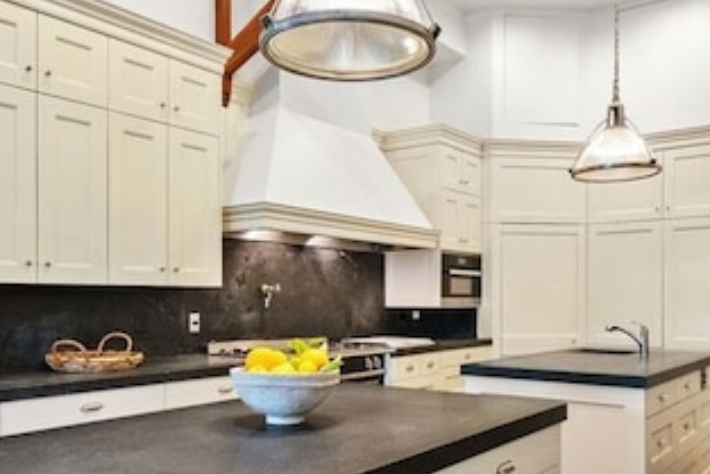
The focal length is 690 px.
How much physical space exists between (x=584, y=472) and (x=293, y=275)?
8.23 ft

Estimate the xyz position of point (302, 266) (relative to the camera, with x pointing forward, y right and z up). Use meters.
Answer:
(5.04, -0.38, -0.23)

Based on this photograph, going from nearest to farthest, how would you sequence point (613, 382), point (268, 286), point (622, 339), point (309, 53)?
1. point (309, 53)
2. point (613, 382)
3. point (268, 286)
4. point (622, 339)

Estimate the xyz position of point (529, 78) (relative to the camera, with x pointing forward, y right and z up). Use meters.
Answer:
(6.24, 1.57, 1.41)

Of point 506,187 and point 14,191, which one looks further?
point 506,187

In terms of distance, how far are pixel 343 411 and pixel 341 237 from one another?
260cm

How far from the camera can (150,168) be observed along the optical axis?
369 centimetres

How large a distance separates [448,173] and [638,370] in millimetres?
2792

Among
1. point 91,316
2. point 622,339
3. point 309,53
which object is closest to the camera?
point 309,53

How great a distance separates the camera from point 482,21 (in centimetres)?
633

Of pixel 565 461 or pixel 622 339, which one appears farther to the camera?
pixel 622 339

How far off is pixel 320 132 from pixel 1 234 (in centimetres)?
240

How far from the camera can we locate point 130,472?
4.35 feet

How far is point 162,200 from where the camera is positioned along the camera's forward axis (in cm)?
374

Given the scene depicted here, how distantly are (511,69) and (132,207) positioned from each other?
392 centimetres

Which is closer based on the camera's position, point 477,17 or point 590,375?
point 590,375

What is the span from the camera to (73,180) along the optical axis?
3.34 m

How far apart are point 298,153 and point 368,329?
1811 mm

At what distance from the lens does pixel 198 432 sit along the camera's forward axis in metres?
1.72

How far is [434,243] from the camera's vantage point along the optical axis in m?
5.41

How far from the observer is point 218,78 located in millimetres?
4109

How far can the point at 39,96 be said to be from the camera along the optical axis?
128 inches

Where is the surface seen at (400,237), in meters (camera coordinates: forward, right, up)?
(5.01, 0.34, -0.01)
